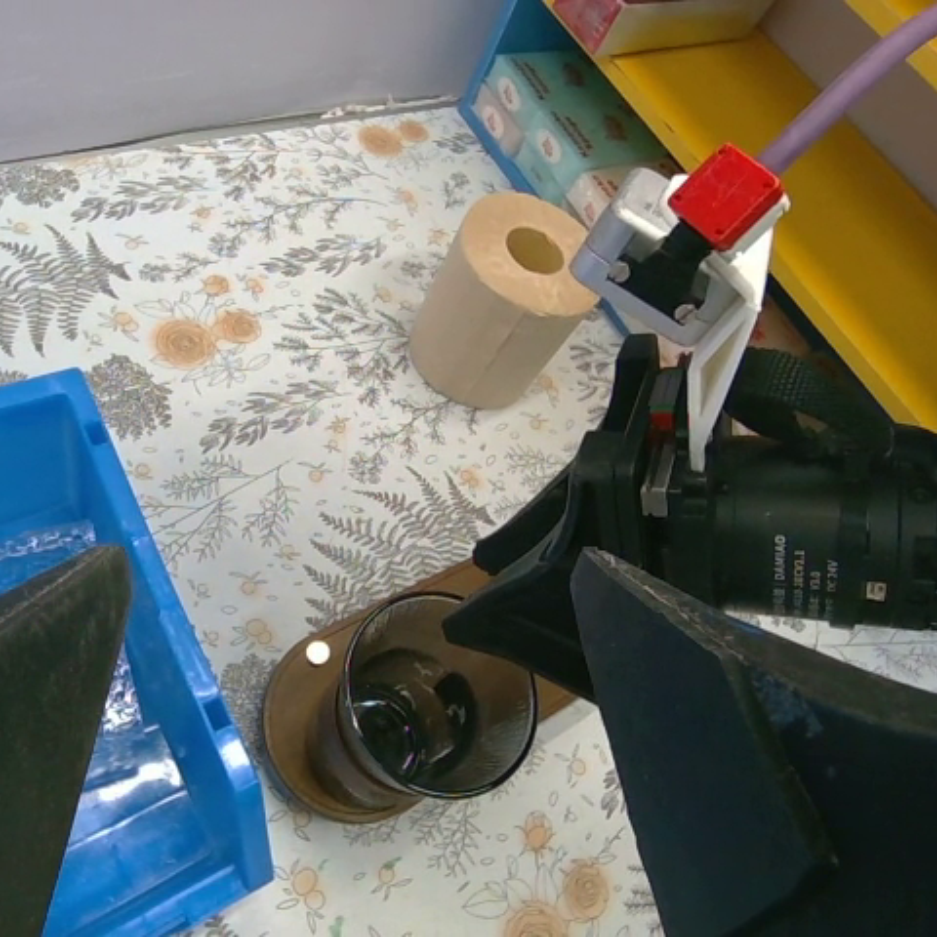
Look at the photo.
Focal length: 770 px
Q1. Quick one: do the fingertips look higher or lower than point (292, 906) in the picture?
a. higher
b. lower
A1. a. higher

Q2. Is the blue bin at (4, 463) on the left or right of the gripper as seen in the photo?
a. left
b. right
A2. a. left

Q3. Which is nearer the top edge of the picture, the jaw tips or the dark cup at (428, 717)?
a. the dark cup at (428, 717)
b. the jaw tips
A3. b. the jaw tips

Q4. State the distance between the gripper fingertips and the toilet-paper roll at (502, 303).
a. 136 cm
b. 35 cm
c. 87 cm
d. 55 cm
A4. b. 35 cm

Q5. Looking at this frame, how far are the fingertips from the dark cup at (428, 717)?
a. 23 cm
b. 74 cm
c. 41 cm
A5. a. 23 cm

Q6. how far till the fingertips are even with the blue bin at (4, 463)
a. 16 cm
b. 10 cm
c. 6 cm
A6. a. 16 cm

